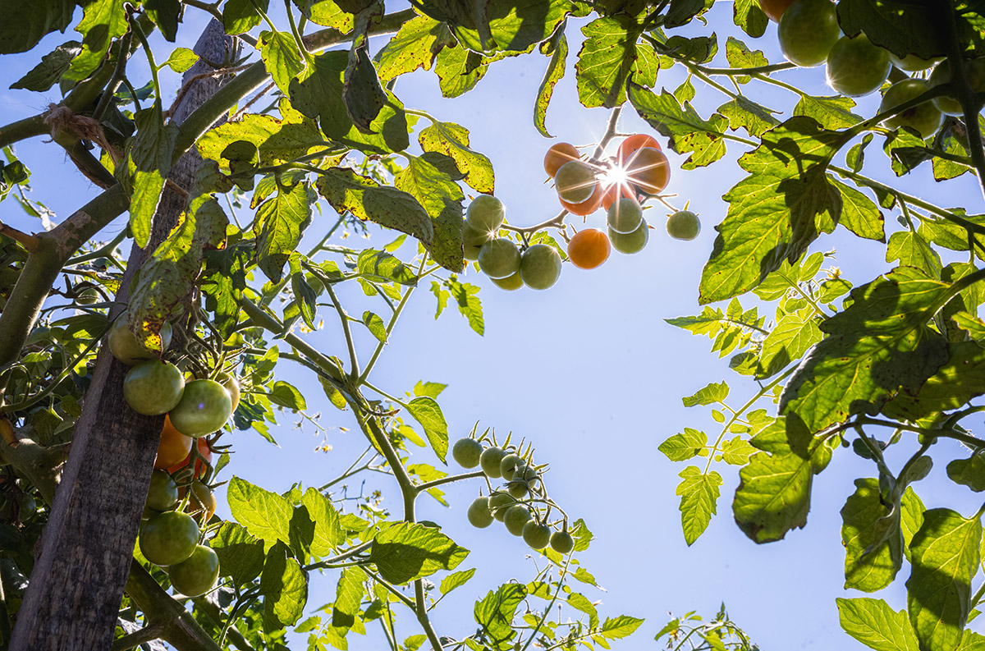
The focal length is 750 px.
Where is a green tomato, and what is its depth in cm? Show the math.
Location: (857, 66)
Endpoints: (827, 73), (888, 59)
Apparent span = √((888 − 827)² + (73 − 59)²) = 63 px
Real span ≈ 2.8 cm
Distance from the camera = focal length × real span / apparent span = 750 × 2.8 / 63 = 33.3 cm
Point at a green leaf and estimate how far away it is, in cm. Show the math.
Location: (772, 208)
Endpoints: (715, 300), (819, 129)
Apparent span = √((819 − 715)² + (300 − 129)²) = 200 px
Real span ≈ 9.0 cm
Distance from the camera = focal length × real span / apparent span = 750 × 9.0 / 200 = 33.8 cm
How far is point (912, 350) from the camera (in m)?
0.31
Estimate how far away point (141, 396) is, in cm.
42.6
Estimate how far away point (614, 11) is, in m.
0.37
